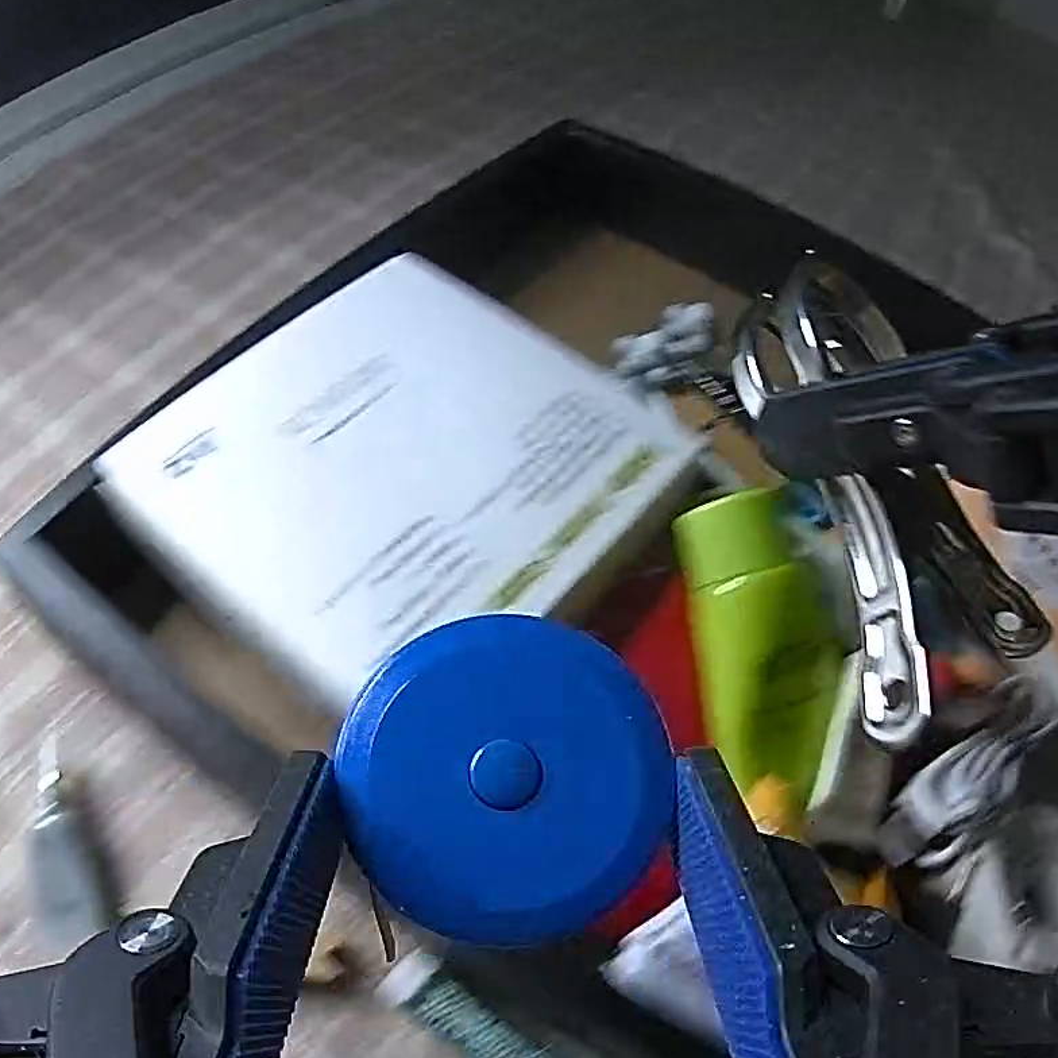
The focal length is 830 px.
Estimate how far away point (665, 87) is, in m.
0.494
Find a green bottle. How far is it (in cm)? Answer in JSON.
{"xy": [756, 610], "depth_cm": 18.9}
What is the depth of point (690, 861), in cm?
10.7
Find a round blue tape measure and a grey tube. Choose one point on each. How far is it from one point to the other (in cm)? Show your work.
Round blue tape measure: at (505, 783), depth ≈ 10.7 cm
Grey tube: at (58, 845), depth ≈ 19.6 cm
Difference in the image plane ≈ 13.4 cm
Depth difference = 19.6 − 10.7 = 8.9 cm
Distance = √(difference in the image plane² + depth difference²) = √(13.4² + 8.9²) = 16.1 cm
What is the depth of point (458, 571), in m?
0.189
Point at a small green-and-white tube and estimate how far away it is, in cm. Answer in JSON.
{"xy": [505, 1042], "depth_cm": 17.5}
